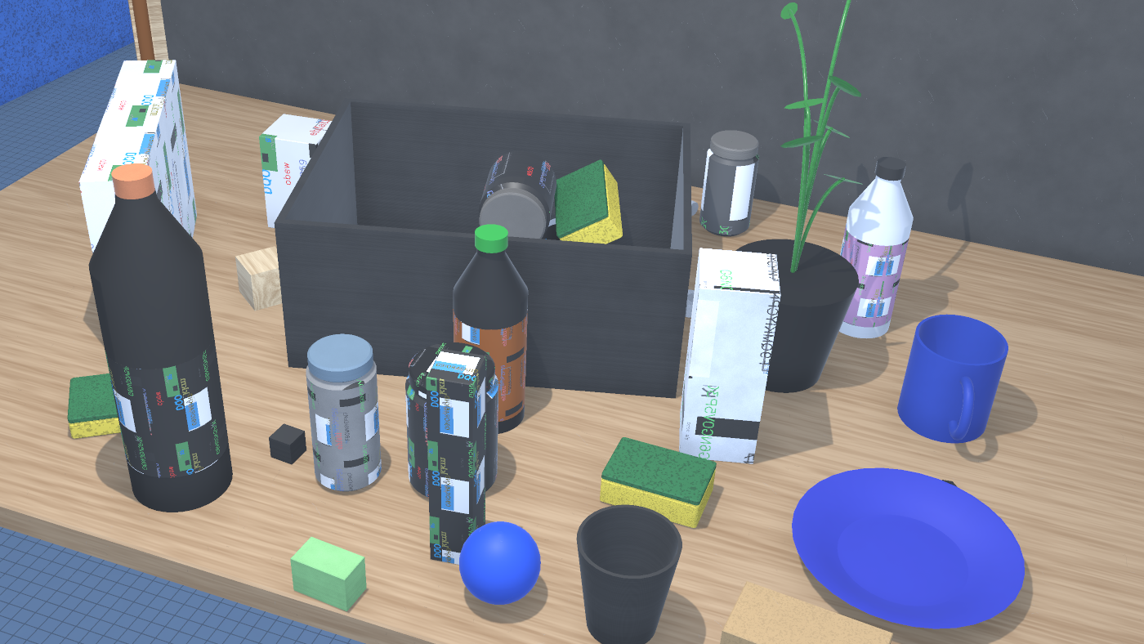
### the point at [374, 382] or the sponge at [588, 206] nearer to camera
point at [374, 382]

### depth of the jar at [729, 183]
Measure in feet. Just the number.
4.9

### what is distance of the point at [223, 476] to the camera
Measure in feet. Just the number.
3.6

